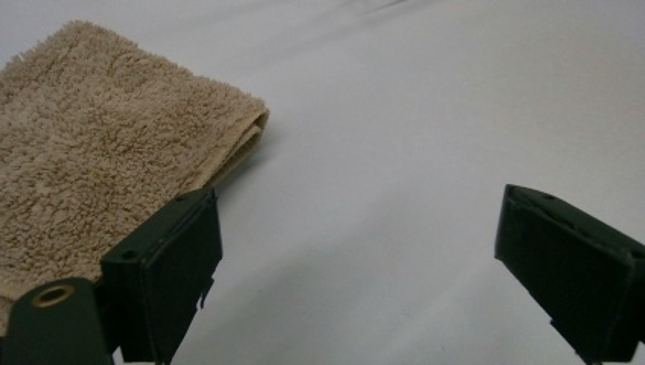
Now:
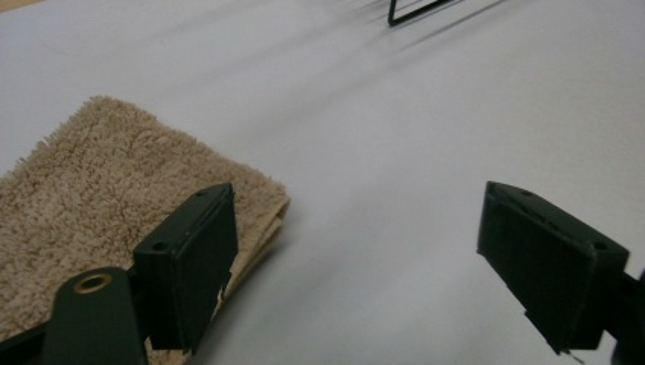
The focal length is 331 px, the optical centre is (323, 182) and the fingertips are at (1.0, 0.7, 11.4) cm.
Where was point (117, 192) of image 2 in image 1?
[96, 102]
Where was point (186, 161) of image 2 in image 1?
[167, 80]
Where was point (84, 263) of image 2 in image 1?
[59, 159]
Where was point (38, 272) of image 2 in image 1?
[10, 166]
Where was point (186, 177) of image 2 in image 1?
[167, 93]
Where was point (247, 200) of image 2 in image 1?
[227, 107]
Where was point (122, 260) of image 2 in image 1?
[100, 159]
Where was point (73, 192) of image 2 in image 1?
[50, 102]
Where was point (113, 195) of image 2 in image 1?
[91, 104]
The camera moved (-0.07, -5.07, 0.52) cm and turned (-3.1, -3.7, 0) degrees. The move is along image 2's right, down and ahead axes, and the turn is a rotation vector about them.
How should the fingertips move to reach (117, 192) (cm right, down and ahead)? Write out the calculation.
Same point in image 1: (96, 102)
Lens distortion: small
With the camera's turn undone = (96, 102) rotated by (3.1, 3.7, 0) degrees = (123, 86)
Shift in y = 86 − 192 = -106 px
Pixels from centre = 86 − 182 = -96 px
Depth = (focal length × move down − pixels from centre × move ahead) / shift = (331 × (-5.07) − (-96) × 0.52) / (-106) = (-1678.17 − (-49.92)) / (-106) = -1628.25 / (-106) = 15.4 cm
Right of the camera = (x − centre x) × depth / focal length = (117 − 323) × 15.4 / 331 = -9.6 cm
Down from the camera = (y − centre y) × depth / focal length = (192 − 182) × 15.4 / 331 = 0.5 cm
Offset = (right, down, depth) − fingertips = (-9.6, 0.5, 15.4) − (1.0, 0.7, 11.4) = (-10.6, -0.2, 4.0) cm
Between the fingers? no
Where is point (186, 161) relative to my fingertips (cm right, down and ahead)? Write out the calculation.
Same point in image 1: (167, 80)
Lens distortion: small
With the camera's turn undone = (167, 80) rotated by (3.1, 3.7, 0) degrees = (190, 63)
Shift in y = 63 − 161 = -98 px
Pixels from centre = 63 − 182 = -119 px
Depth = (focal length × move down − pixels from centre × move ahead) / shift = (331 × (-5.07) − (-119) × 0.52) / (-98) = (-1678.17 − (-61.88)) / (-98) = -1616.29 / (-98) = 16.5 cm
Right of the camera = (x − centre x) × depth / focal length = (186 − 323) × 16.5 / 331 = -6.8 cm
Down from the camera = (y − centre y) × depth / focal length = (161 − 182) × 16.5 / 331 = -1.0 cm
Offset = (right, down, depth) − fingertips = (-6.8, -1.0, 16.5) − (1.0, 0.7, 11.4) = (-7.8, -1.7, 5.1) cm
Between the fingers? no
